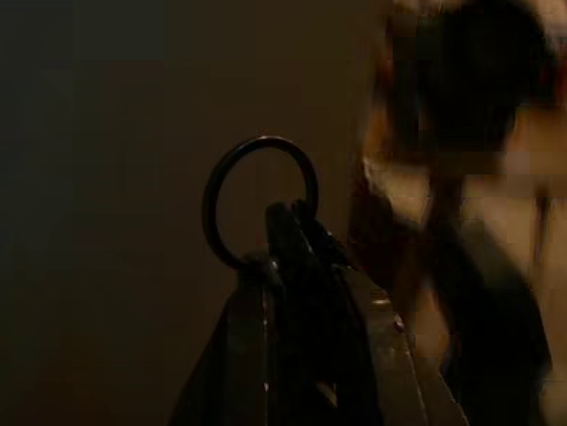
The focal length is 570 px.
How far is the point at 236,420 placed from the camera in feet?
0.231

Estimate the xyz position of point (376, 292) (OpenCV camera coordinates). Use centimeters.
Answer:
(1.5, 1.3, 9.2)

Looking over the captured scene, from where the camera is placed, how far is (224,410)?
0.235 ft

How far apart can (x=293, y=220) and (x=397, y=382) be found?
4.3 centimetres

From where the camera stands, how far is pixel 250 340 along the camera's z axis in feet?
0.269

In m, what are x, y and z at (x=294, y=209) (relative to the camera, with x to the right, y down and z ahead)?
(0.002, -0.001, 0.119)

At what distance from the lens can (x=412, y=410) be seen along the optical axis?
7.3cm

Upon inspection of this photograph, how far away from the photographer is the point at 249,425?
0.070 m

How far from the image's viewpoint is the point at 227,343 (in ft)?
0.268

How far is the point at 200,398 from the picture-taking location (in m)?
0.075

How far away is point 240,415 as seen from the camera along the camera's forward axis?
0.233 feet

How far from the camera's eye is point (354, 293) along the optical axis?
0.299 feet

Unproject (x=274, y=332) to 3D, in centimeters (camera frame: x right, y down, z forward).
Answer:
(-0.1, 1.8, 8.6)
